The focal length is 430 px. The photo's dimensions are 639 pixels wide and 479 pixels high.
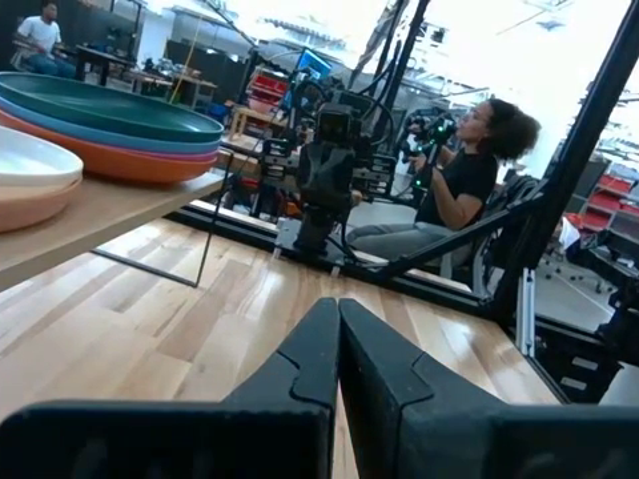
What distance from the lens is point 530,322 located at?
728 mm

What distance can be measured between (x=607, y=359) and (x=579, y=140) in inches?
16.82

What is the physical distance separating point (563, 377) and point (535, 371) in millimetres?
247

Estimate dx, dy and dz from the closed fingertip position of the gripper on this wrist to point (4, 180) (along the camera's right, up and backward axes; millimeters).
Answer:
(-155, 48, -87)

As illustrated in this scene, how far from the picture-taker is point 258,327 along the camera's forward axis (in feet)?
1.681

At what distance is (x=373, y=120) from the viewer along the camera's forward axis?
2.152 ft

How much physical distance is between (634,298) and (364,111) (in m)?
0.608

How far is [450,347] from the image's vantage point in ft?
2.060

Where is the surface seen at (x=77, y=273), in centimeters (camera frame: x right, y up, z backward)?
(-28.5, -4.0, -49.3)

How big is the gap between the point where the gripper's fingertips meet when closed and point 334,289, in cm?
60.0

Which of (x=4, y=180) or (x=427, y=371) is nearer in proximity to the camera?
(x=427, y=371)

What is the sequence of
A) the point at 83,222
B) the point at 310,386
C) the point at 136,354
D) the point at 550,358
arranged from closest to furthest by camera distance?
the point at 310,386 → the point at 83,222 → the point at 136,354 → the point at 550,358

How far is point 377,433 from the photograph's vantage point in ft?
0.233

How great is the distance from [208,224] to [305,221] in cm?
18.0

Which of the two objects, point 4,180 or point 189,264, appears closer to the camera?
point 4,180

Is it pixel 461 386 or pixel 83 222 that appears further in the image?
pixel 83 222

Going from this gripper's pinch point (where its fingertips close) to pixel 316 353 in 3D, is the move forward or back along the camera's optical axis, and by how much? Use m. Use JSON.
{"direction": "back", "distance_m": 0.036}

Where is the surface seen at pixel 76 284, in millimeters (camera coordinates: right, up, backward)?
(-273, -50, -471)

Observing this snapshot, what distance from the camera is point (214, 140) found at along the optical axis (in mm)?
391

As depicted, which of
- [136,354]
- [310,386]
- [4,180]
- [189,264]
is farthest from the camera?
[189,264]

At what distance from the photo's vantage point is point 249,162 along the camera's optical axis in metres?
1.814

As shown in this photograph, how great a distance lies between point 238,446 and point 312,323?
2.08 inches

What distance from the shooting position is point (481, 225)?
768 mm

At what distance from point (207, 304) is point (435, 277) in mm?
495

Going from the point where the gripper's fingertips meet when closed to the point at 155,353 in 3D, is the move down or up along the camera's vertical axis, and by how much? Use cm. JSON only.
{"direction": "down", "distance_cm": 8.8}

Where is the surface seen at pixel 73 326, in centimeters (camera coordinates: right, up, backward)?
(-23.5, -8.3, -39.9)

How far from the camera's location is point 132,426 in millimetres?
33
